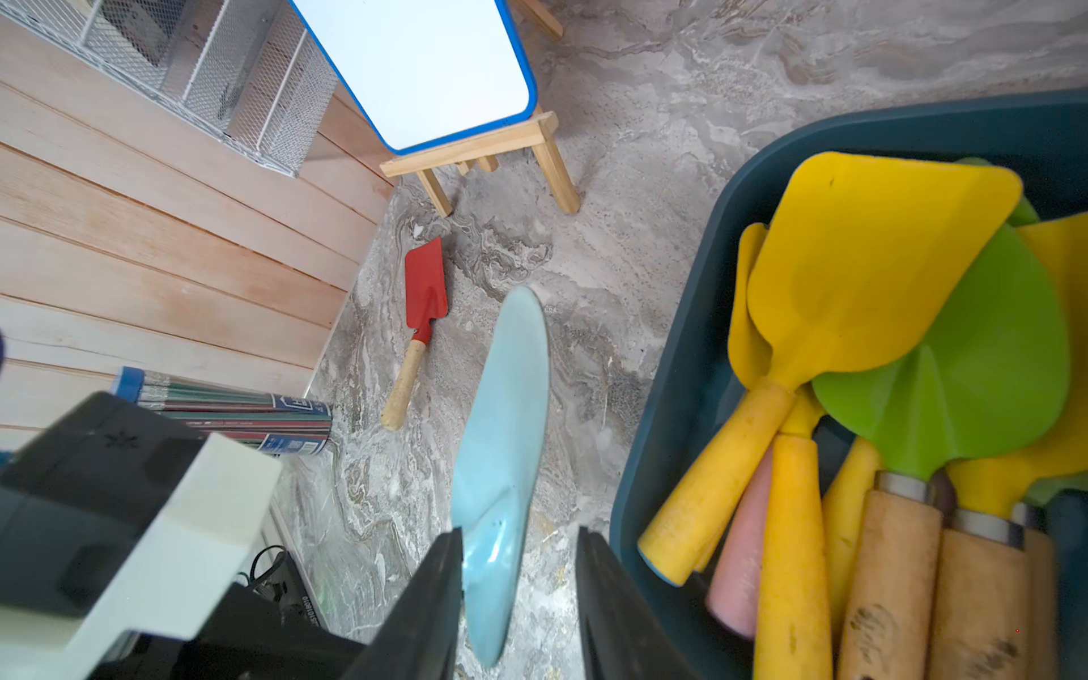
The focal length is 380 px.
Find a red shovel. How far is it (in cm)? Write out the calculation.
Position in the image: (425, 277)
Endpoints: (406, 413), (433, 239)
Span in pixels = √((433 − 406)² + (413 − 239)²) = 176 px
Actual span ≈ 18.4 cm
Distance = focal length × actual span / span in pixels = 380 × 18.4 / 176 = 39.7 cm
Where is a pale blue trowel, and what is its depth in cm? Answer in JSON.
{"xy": [489, 596], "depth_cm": 12.0}
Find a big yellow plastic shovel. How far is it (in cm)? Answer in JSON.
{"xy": [882, 228], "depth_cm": 16.1}
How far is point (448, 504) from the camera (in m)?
0.340
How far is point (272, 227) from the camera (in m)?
0.549
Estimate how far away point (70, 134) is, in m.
0.403
